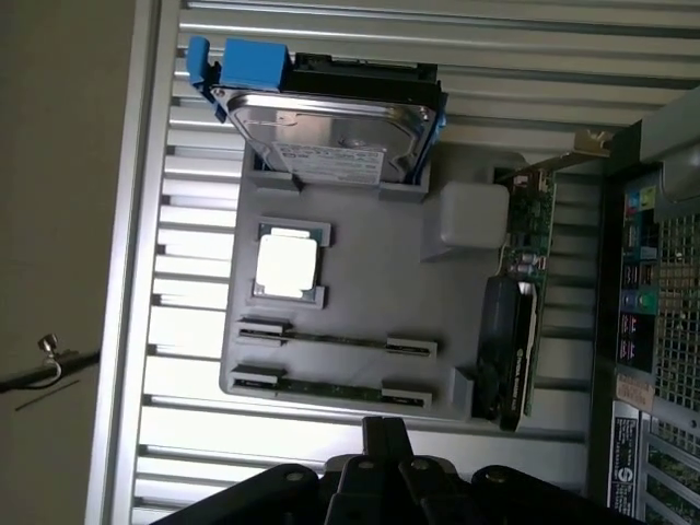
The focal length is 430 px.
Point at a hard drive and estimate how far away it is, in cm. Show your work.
Position in the image: (322, 119)
Edge pixels: (209, 101), (438, 133)
Size in pixels = √((438 − 209)² + (133 − 101)²) = 231 px
Physical size ≈ 11.1 cm
Depth = focal length × physical size ÷ size in pixels = 430 × 11.1 ÷ 231 = 20.7 cm
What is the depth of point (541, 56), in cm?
34.0
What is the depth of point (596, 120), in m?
0.336
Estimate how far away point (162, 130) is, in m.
0.348
